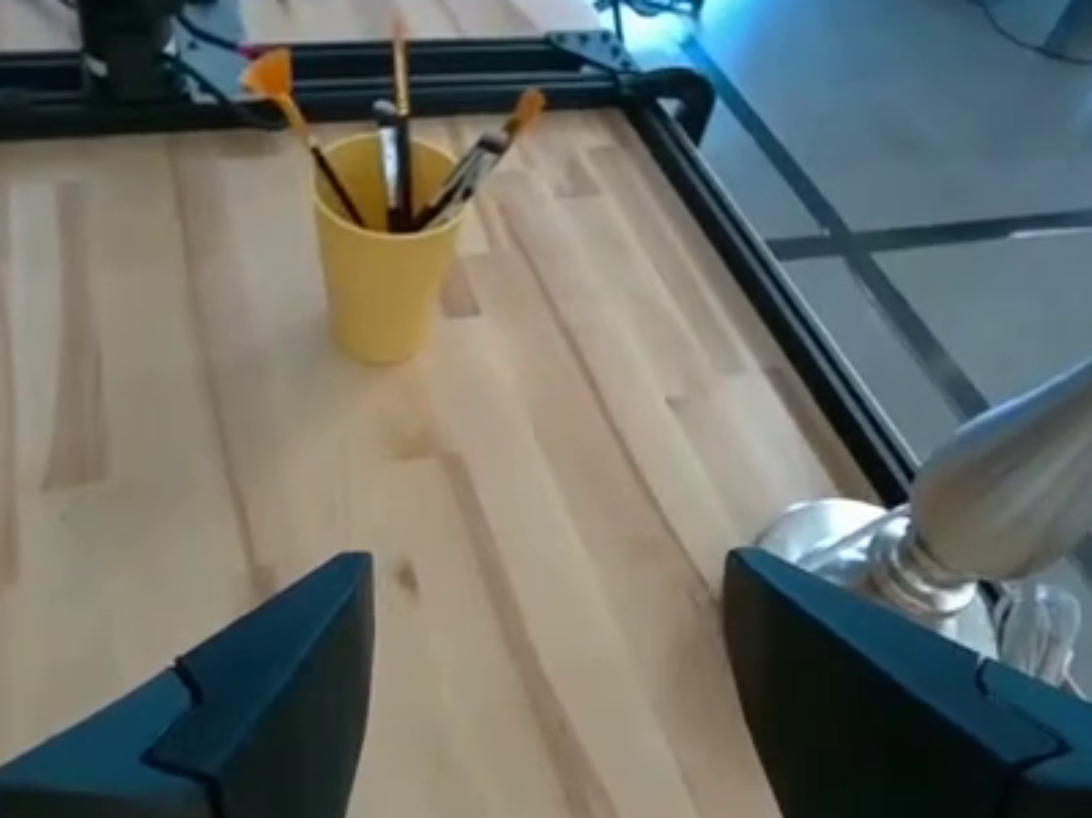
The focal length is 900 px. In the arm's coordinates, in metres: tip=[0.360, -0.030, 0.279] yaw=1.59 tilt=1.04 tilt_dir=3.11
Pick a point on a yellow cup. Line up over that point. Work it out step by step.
Yellow cup: pixel (381, 247)
Spot straight below the gripper: below the picture
Gap right in the picture ~ -0.044 m
Gap up in the picture ~ 0.289 m
Picture right, in the arm's axes = (cos(yaw), sin(yaw)) = (cos(1.59), sin(1.59)) = (-0.019, 1.000)
Picture up, in the arm's axes = (-sin(yaw), cos(yaw)) = (-1.000, -0.019)
Move = gap right * picture right + gap up * picture up = -0.044 * (-0.019, 1.000) + 0.289 * (-1.000, -0.019) = (-0.288, -0.049) m
New position = tip + move = (0.360, -0.030) + (-0.288, -0.049) = (0.072, -0.079) m
Length of the move = sqrt((-0.288)**2 + (-0.049)**2) = 0.292 m
Lined up before moving (within 0.02 m)? 0.292 >= 0.02, so no
